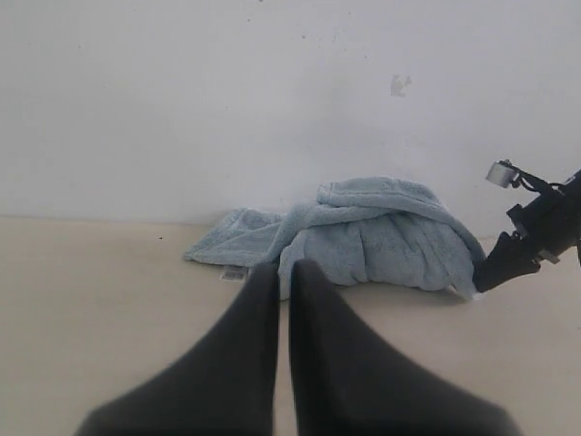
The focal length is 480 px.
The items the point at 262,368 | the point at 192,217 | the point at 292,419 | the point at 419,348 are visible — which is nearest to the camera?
the point at 262,368

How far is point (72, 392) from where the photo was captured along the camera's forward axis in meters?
0.38

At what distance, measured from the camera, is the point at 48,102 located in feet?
1.92

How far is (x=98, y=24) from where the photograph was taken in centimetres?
55.2

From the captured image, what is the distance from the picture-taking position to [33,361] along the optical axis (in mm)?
408

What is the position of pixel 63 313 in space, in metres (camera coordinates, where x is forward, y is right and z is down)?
(0.472, -0.221, 0.092)

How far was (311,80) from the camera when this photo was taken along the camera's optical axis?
0.61 meters

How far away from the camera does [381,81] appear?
2.031 ft

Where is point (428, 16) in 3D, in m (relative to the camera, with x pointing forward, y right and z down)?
(0.588, 0.171, -0.250)

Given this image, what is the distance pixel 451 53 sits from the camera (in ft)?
2.01

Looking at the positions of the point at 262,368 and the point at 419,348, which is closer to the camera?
the point at 262,368

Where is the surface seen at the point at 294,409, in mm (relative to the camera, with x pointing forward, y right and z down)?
(395, 3, 153)

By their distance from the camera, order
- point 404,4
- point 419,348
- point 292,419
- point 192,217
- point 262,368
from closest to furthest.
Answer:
point 262,368, point 292,419, point 419,348, point 404,4, point 192,217

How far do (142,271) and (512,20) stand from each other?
55.1cm

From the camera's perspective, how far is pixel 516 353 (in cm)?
48.5

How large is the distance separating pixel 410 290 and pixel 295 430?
9.98 inches

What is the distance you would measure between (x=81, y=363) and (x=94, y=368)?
13 millimetres

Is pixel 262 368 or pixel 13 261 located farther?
pixel 13 261

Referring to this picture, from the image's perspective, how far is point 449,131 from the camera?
0.66 metres

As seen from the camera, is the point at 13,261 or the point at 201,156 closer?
the point at 13,261

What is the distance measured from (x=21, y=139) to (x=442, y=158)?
56.3 cm

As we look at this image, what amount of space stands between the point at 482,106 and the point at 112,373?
551 mm

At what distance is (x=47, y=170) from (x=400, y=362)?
65.2 cm
